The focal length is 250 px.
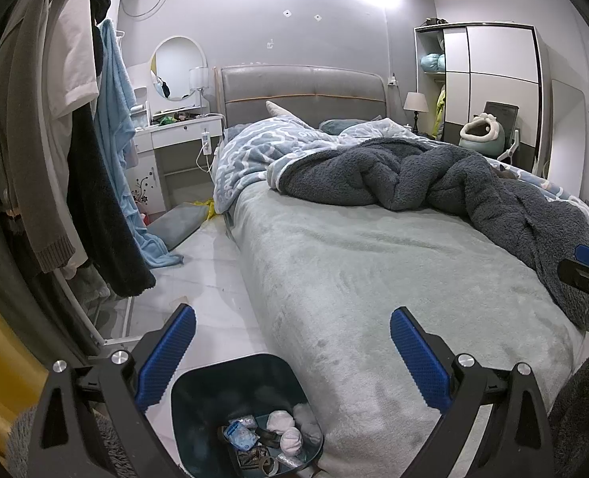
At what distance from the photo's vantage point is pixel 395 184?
53.8 cm

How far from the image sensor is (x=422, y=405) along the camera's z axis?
16.5 centimetres

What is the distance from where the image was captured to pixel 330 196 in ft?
1.815

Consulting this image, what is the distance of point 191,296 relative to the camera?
93.7 cm

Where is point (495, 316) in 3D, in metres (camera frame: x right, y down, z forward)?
(0.267, 0.103, 0.231)

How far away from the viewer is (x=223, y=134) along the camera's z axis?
147.5 centimetres

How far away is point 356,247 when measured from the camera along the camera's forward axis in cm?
40.6

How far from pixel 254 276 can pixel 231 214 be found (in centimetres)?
50.0

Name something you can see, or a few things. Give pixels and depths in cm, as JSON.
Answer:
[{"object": "dark trash bin", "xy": [198, 412], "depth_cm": 37.7}, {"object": "bed", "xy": [373, 261], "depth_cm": 36.5}]

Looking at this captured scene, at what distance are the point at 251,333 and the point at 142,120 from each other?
164.6 centimetres

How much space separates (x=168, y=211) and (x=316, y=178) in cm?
142.9

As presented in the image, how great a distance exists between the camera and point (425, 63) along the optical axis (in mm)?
1918

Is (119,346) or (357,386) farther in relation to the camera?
(119,346)

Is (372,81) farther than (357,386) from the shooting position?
Yes

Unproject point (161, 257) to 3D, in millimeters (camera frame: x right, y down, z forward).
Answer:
(-693, 97, 1144)

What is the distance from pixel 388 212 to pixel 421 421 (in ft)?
1.496

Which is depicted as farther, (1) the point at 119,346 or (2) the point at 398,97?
(2) the point at 398,97

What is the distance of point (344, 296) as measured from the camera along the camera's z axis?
0.313 m
